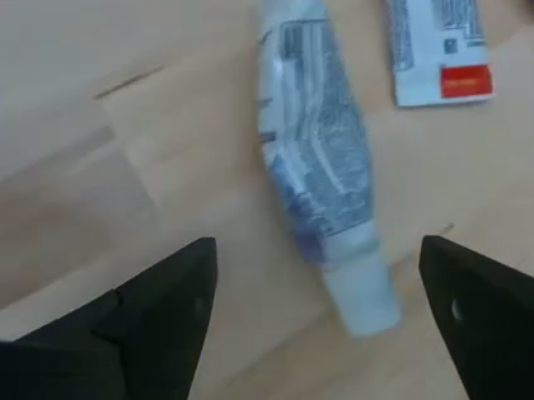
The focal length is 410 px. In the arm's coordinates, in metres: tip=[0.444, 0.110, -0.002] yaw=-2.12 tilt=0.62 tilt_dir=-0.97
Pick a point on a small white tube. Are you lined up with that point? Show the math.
Small white tube: pixel (312, 178)
Going straight down, the gripper lands at: (324, 247)
Error right in the image ~ -0.007 m
Error up in the image ~ 0.017 m
Image right, in the arm's axes = (cos(yaw), sin(yaw)) = (cos(-2.12), sin(-2.12)) = (-0.522, -0.853)
Image up, in the arm's axes = (-sin(yaw), cos(yaw)) = (0.853, -0.522)
Move = error right * image right + error up * image up = -0.007 * (-0.522, -0.853) + 0.017 * (0.853, -0.522) = (0.018, -0.003) m
Target = tip + move = (0.444, 0.110) + (0.018, -0.003) = (0.462, 0.107) m
Distance to move = sqrt(0.018**2 + (-0.003)**2) = 0.018 m
Lined up (within 0.02 m)? 0.018 < 0.02, so yes
